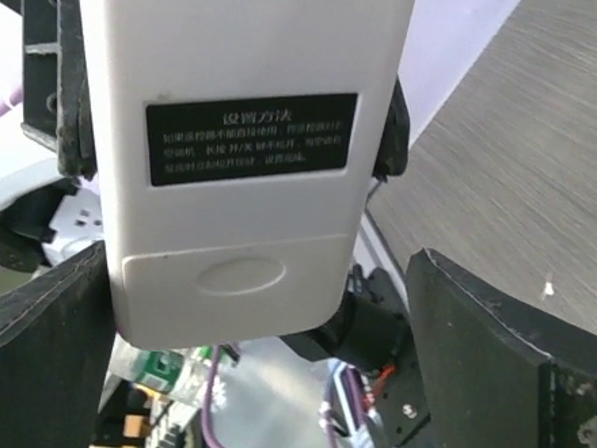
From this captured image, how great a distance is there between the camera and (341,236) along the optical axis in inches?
4.67

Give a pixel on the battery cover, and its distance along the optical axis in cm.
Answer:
(238, 273), 11.9 cm

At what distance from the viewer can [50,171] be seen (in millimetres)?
395

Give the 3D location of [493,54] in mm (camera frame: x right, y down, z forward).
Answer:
(220, -192, 661)

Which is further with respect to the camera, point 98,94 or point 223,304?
point 223,304

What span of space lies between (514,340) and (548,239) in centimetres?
41.9

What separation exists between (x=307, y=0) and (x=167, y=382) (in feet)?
2.699

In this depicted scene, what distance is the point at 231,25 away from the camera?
0.087 metres

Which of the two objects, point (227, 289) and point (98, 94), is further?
point (227, 289)

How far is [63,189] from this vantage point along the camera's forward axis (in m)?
0.491

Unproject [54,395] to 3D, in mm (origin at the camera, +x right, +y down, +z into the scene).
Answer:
(-43, 30, 103)

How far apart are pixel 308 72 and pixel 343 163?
20mm

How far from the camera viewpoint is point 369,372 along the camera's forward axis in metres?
0.559

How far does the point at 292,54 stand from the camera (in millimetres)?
92

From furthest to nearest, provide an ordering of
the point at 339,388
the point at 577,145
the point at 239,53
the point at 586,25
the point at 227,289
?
1. the point at 339,388
2. the point at 586,25
3. the point at 577,145
4. the point at 227,289
5. the point at 239,53

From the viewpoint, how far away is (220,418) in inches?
32.88

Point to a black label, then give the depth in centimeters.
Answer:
(253, 139), 10.0 centimeters

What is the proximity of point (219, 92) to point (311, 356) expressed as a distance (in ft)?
1.548

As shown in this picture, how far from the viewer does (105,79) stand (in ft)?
0.290
